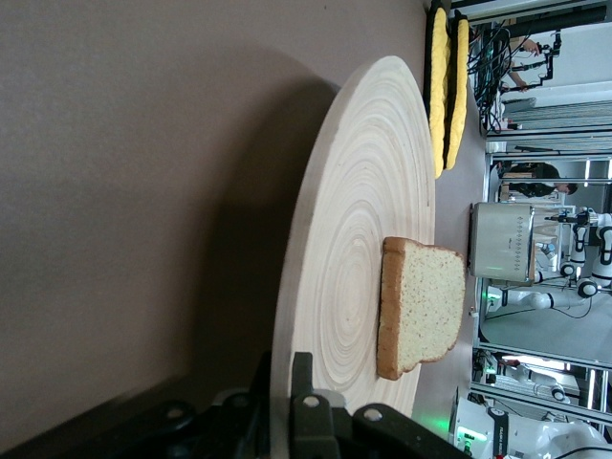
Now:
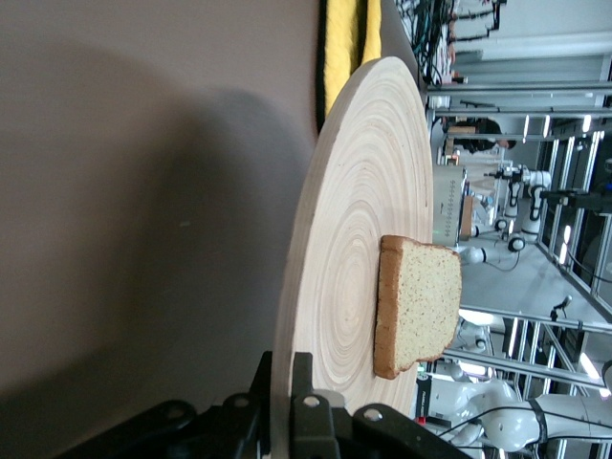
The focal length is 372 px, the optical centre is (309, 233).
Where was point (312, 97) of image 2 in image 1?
hidden
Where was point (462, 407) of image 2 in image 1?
[544, 447]
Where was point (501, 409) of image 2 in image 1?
[589, 450]
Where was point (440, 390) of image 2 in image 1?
[518, 427]
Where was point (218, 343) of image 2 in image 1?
hidden
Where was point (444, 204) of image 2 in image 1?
[512, 240]
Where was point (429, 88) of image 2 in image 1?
[488, 134]
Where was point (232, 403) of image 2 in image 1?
on the gripper
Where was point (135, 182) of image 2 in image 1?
hidden
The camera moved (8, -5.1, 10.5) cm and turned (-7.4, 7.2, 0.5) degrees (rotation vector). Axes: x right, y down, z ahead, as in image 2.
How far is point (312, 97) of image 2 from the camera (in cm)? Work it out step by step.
In image 1: hidden, so can't triangulate
Estimated depth ≈ 37.3 cm
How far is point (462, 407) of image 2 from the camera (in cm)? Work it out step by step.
In image 1: (544, 447)
Lens distortion: small
Without the rotation = (544, 447) rotated by (7.4, -7.2, -0.5) degrees = (473, 374)
Shift in y = 374 − 407 = -33 px
Pixels from centre = 374 − 233 = 141 px
Depth = (focal length × move down − pixels from centre × move ahead) ÷ shift = (372 × (-5.1) − 141 × 10.5) ÷ (-33) = (-1897.2 − 1480.5) ÷ (-33) = -3377.7 ÷ (-33) = 102.4 cm
